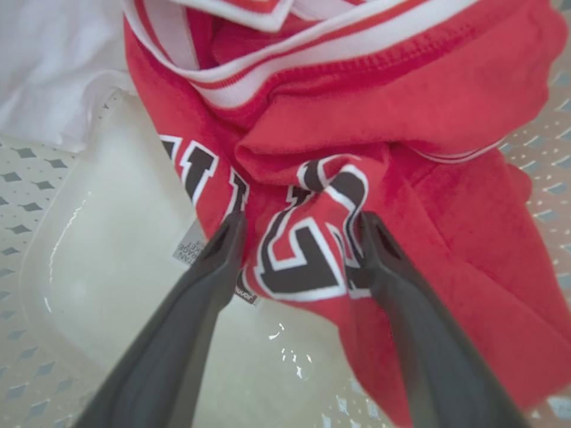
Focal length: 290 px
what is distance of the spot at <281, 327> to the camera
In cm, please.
15.6cm
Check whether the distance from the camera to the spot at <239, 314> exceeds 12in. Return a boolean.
False
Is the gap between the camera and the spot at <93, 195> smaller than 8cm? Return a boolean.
False
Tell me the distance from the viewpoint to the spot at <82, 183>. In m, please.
0.136m
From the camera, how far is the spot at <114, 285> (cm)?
14.0cm
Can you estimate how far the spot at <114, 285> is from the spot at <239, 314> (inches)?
2.5in
